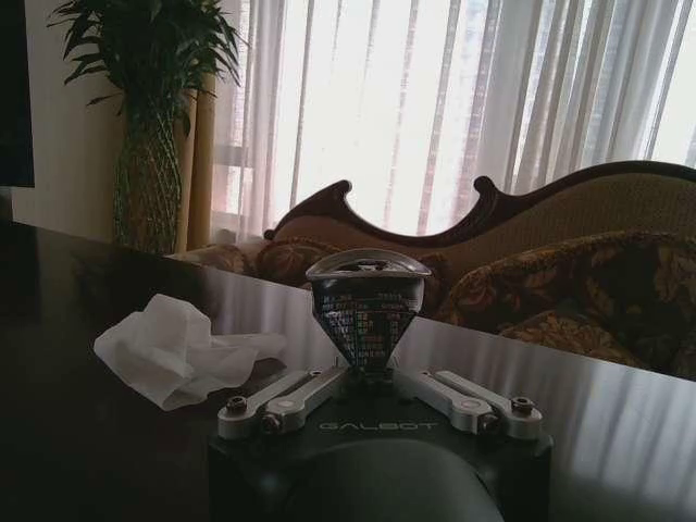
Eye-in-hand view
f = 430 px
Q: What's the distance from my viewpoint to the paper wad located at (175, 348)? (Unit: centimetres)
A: 22.0 cm
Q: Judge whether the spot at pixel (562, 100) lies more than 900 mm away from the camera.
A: yes
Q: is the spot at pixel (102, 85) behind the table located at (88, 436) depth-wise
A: yes
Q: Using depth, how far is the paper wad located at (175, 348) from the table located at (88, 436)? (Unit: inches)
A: 2.2 in
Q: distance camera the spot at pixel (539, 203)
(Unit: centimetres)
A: 145.5 cm
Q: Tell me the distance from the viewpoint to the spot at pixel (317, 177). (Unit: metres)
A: 2.381 m
